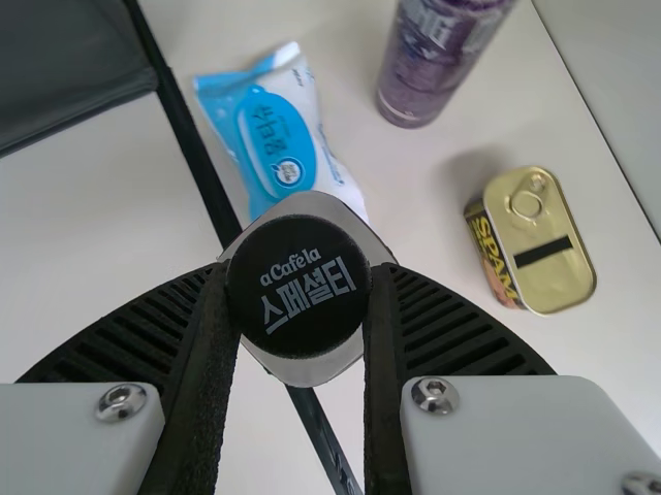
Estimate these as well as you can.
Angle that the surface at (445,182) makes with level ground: 0°
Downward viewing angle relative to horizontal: 84°
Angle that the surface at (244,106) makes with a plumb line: 79°
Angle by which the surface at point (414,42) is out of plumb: 2°
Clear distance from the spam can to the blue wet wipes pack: 7.8 cm
